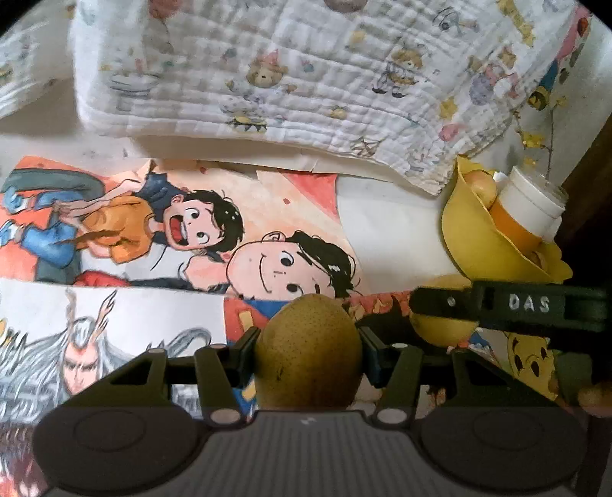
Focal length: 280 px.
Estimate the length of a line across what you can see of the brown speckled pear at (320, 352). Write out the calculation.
Real size ≈ 4.6 cm
Edge pixels: (255, 352), (361, 352)
Apparent size = 361 - 255 = 106 px
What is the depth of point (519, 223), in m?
0.26
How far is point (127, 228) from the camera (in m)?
0.21
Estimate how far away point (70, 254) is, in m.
0.17
